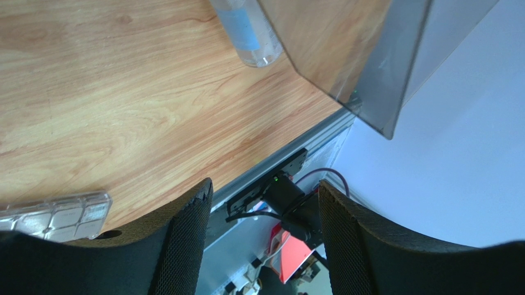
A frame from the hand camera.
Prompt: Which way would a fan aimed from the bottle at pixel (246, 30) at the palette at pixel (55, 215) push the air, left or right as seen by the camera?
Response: Left

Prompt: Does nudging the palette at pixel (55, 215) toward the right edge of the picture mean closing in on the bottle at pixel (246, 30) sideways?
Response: Yes

